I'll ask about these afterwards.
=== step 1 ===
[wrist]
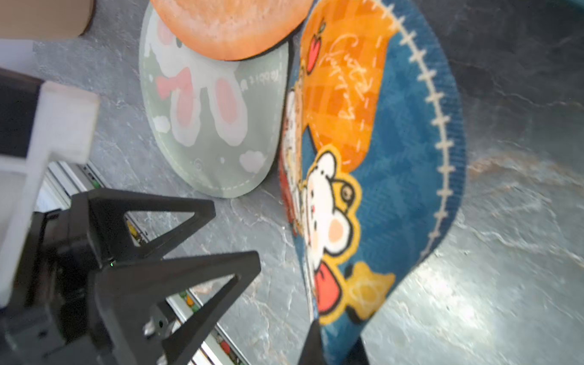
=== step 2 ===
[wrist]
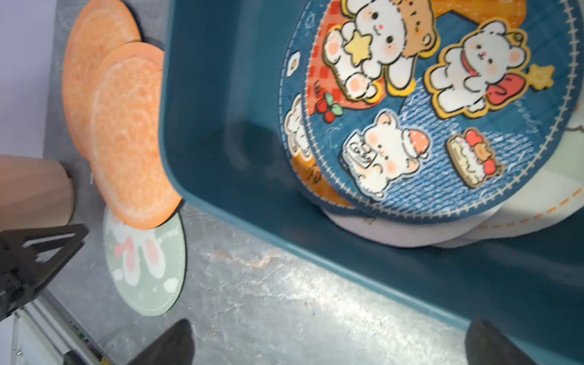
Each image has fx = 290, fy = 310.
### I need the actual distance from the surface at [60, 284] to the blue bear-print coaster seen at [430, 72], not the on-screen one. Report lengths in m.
0.652 meters

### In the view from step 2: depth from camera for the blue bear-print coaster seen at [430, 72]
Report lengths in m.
0.172 meters

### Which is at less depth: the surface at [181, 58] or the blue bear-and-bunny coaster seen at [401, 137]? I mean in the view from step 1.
the blue bear-and-bunny coaster seen at [401, 137]

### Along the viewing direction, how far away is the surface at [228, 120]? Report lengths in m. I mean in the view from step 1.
0.230 meters

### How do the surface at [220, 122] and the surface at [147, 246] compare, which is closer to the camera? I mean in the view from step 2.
the surface at [220, 122]

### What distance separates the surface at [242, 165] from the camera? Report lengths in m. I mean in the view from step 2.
0.288 meters

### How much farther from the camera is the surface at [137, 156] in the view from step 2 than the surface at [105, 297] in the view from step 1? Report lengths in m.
0.251 meters

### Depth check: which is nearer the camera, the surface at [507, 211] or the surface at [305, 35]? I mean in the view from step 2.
the surface at [507, 211]

